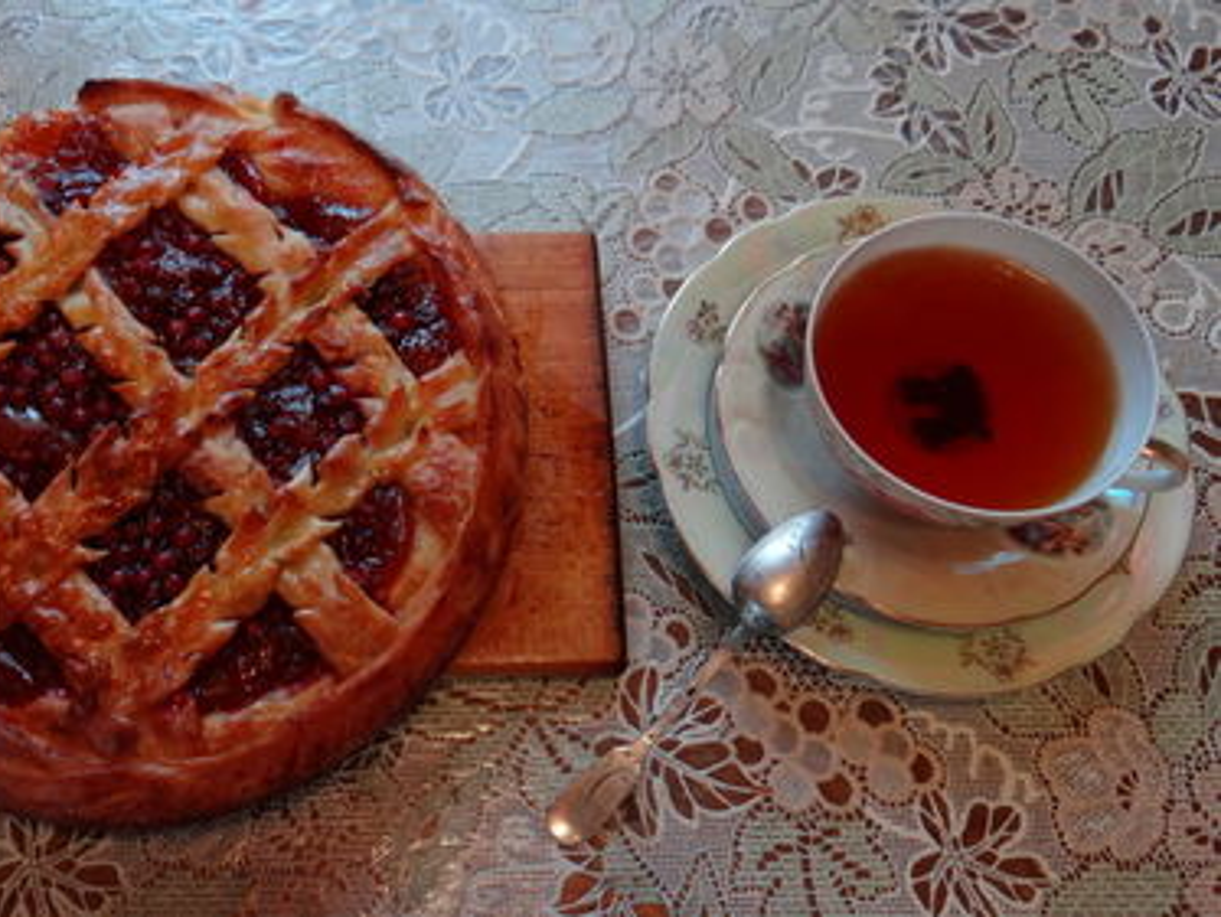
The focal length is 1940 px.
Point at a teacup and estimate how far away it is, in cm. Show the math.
Pixel: (984, 373)
Opposite edges: (814, 305), (1186, 461)
Size in pixels = √((1186 − 814)² + (461 − 305)²) = 403 px
Actual size ≈ 12.6 cm
Depth = focal length × actual size ÷ size in pixels = 1940 × 12.6 ÷ 403 = 60.7 cm
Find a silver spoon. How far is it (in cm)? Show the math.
Pixel: (762, 608)
Opposite edges: (559, 840), (834, 513)
Size in pixels = √((834 − 559)² + (840 − 513)²) = 427 px
Actual size ≈ 13.1 cm
Depth = focal length × actual size ÷ size in pixels = 1940 × 13.1 ÷ 427 = 59.5 cm
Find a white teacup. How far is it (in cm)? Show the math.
Pixel: (1101, 314)
Opposite edges: (824, 282), (1186, 458)
Size in pixels = √((1186 − 824)² + (458 − 282)²) = 403 px
Actual size ≈ 12.3 cm
Depth = focal length × actual size ÷ size in pixels = 1940 × 12.3 ÷ 403 = 59.2 cm
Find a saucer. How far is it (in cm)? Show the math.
Pixel: (850, 624)
Opposite edges: (667, 318), (1078, 664)
Size in pixels = √((1078 − 667)² + (664 − 318)²) = 537 px
Actual size ≈ 17.1 cm
Depth = focal length × actual size ÷ size in pixels = 1940 × 17.1 ÷ 537 = 61.8 cm
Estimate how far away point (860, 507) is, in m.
0.61
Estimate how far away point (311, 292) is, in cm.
61.6
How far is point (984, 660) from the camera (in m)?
0.60
